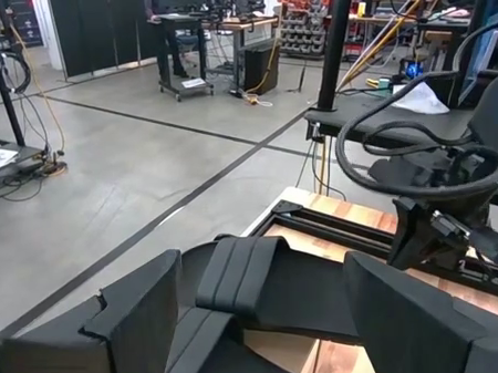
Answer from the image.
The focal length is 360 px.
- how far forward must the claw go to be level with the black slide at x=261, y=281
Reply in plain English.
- The black slide at x=261, y=281: 22.5 cm.
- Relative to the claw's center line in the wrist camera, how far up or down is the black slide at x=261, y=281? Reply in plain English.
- A correction of 14.9 cm down.
